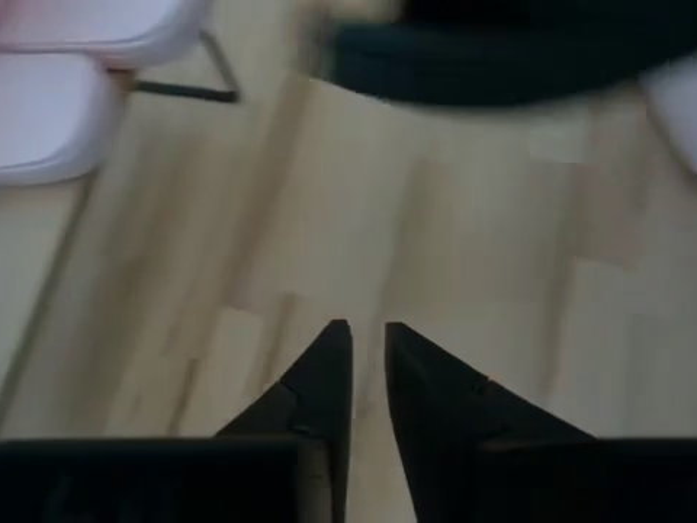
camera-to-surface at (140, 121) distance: 47.0 centimeters.
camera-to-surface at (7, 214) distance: 29.2 centimeters.
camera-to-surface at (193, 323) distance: 40.8 centimeters.
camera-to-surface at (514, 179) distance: 40.6 centimeters.
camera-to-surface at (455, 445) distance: 6.5 centimeters.
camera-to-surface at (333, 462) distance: 6.5 centimeters.
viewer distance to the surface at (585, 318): 37.1 centimeters.
